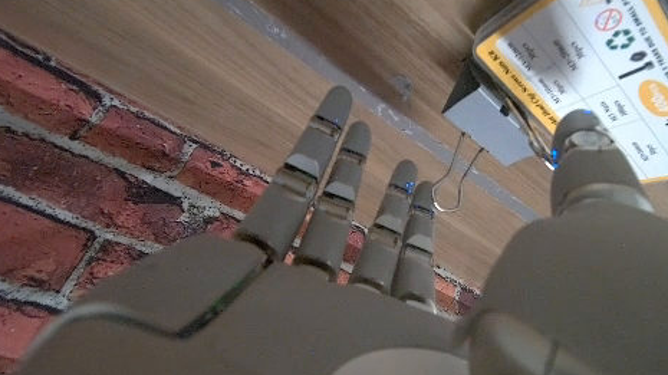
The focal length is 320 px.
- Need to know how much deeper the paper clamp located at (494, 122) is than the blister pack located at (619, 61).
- Depth difference is 4.2 centimeters.
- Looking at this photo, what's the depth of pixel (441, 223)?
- I'd estimate 36.4 centimeters.
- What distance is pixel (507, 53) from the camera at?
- Depth: 13.1 centimeters.
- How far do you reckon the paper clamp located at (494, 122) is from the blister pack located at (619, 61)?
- About 5.4 centimeters, straight-line.
